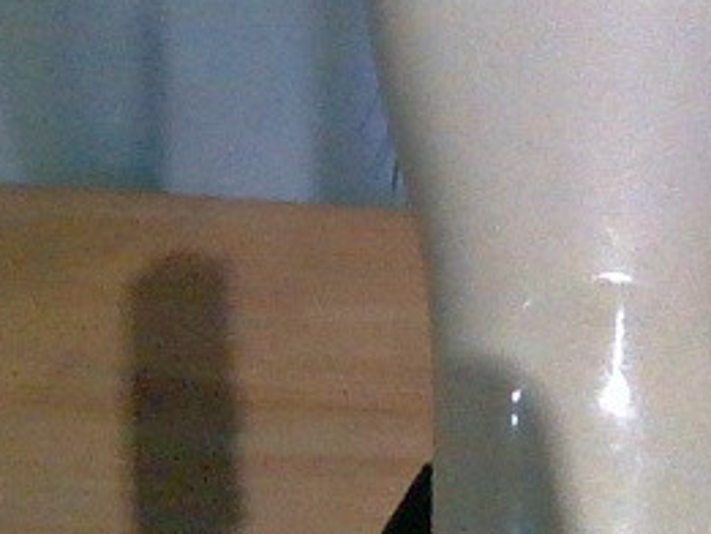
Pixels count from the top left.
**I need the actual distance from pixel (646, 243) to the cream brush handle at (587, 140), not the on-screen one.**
9 millimetres

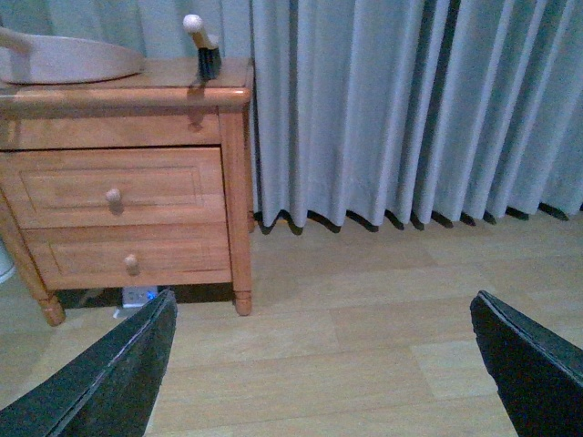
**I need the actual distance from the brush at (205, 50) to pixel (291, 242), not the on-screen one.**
646 millimetres

